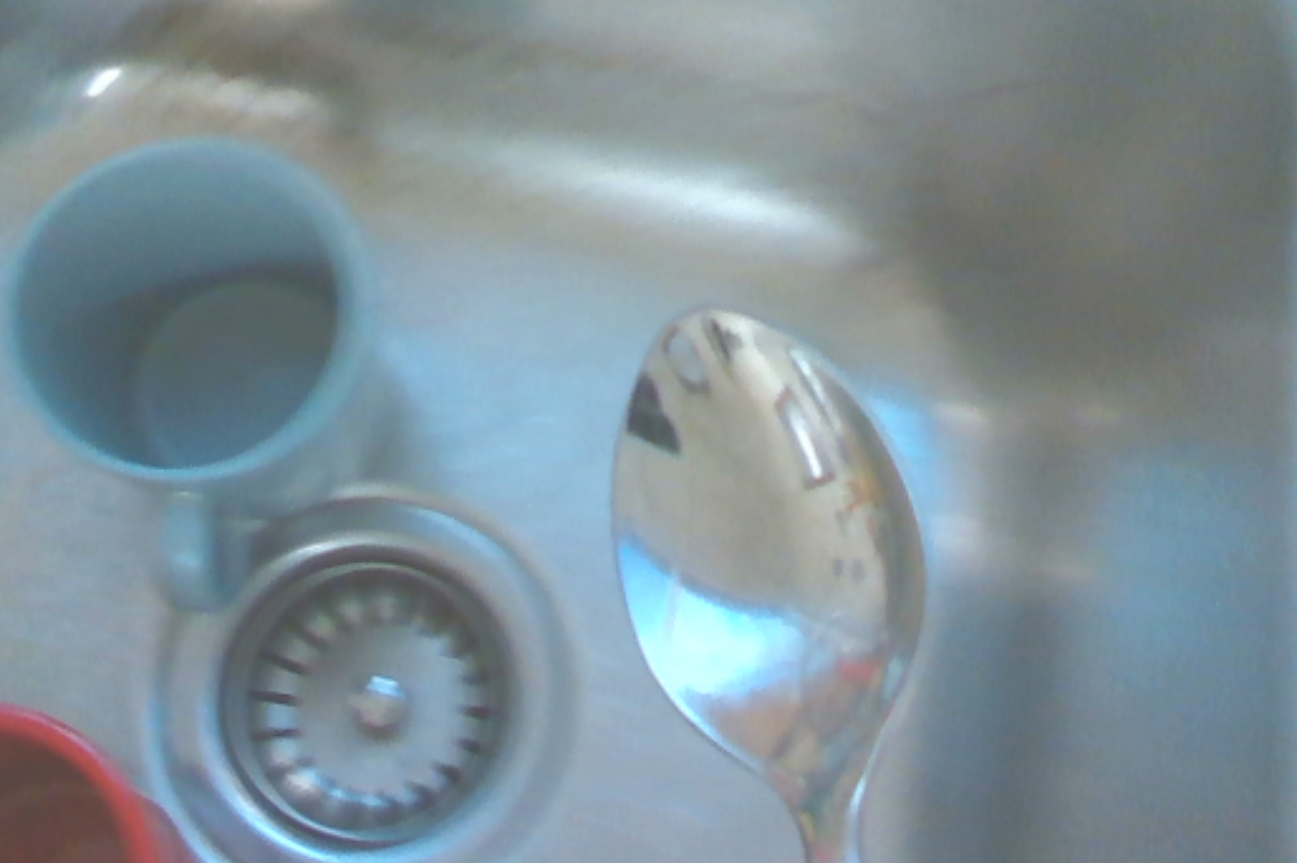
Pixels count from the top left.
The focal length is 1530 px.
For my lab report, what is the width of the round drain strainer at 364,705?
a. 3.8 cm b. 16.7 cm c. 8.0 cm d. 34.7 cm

c

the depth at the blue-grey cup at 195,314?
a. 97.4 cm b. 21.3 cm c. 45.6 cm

c

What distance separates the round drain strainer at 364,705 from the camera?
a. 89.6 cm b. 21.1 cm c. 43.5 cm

c

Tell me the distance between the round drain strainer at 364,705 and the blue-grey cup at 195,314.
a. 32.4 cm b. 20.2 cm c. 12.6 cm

c

